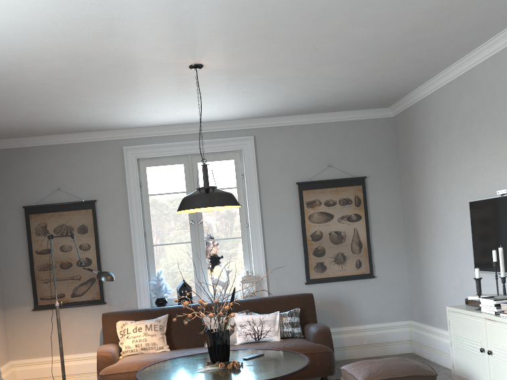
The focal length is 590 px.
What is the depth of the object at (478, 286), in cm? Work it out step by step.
Endpoints: (478, 267), (478, 306)
Physical span ≈ 27.5 cm
Span in pixels = 306 - 267 = 39 px
Depth = focal length × physical span / span in pixels = 590 × 27.5 / 39 = 416.0 cm
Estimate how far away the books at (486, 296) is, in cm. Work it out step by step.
Endpoints: (467, 299), (501, 295)
Physical span ≈ 25.9 cm
Span in pixels = √((501 - 467)² + (299 - 295)²) = 34 px
Depth = focal length × physical span / span in pixels = 590 × 25.9 / 34 = 449.4 cm
